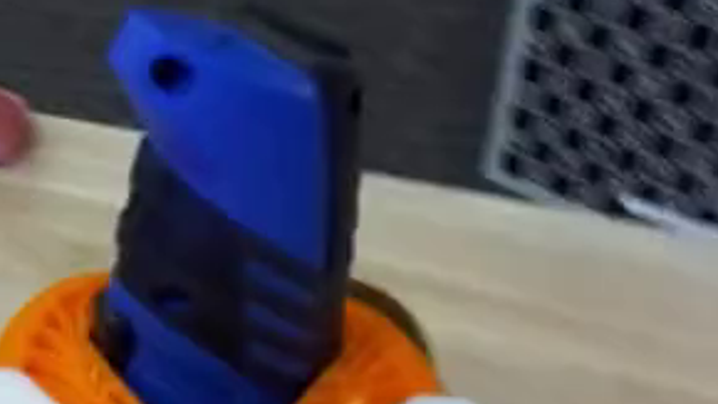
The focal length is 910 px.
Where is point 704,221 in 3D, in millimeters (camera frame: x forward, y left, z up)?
(1714, -592, -37)

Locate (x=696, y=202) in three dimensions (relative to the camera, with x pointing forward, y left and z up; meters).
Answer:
(1.701, -0.575, -0.002)

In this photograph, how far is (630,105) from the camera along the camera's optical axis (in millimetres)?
1685

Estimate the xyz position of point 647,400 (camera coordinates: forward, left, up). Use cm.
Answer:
(63.9, -18.8, -13.2)

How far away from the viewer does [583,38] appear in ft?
5.501

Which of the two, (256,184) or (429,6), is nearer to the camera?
(256,184)

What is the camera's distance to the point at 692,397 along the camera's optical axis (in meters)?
0.640

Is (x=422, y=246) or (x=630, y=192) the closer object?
(x=422, y=246)

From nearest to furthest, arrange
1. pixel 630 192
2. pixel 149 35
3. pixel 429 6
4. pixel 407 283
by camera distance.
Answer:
pixel 149 35 < pixel 407 283 < pixel 630 192 < pixel 429 6

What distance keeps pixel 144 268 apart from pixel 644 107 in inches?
63.10

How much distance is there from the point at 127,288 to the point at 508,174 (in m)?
1.739

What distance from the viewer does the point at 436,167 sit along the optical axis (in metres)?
1.995

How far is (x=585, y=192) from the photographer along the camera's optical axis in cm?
180.7

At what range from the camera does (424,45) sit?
223.7 cm

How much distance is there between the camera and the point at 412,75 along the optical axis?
2180mm

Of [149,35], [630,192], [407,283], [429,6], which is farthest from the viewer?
[429,6]

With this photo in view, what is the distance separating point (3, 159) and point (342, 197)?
0.728 m

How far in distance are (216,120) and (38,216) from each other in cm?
66.6

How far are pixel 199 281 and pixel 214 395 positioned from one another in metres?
0.022

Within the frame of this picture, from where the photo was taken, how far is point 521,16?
5.644 ft

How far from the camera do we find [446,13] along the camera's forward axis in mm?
2308

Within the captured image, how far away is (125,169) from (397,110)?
4.447 feet
